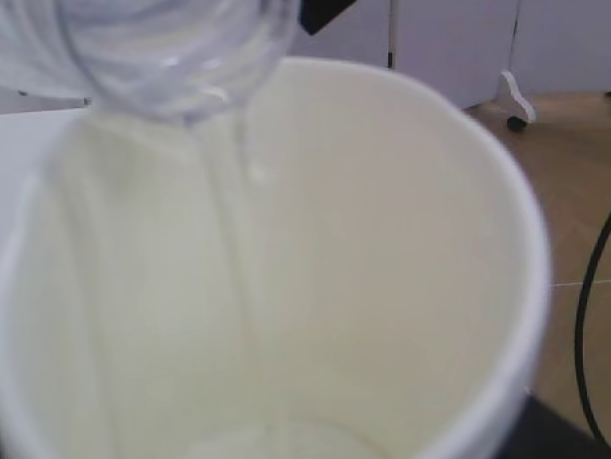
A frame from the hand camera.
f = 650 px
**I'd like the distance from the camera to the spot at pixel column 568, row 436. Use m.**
0.08 m

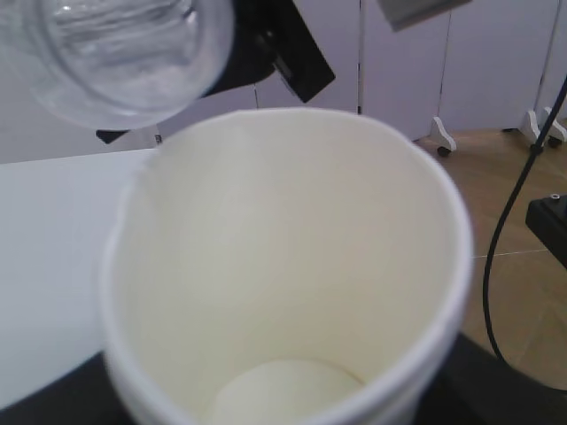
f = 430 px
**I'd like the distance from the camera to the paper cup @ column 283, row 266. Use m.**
0.13 m

